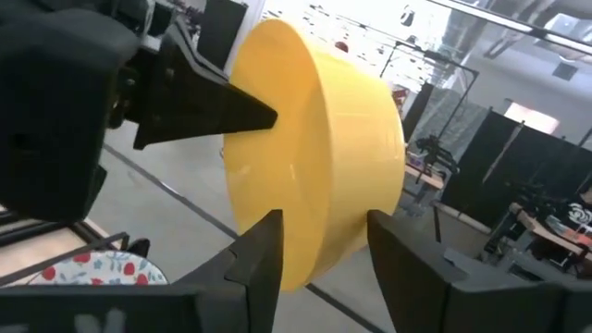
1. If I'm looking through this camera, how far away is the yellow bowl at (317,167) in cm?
15.8
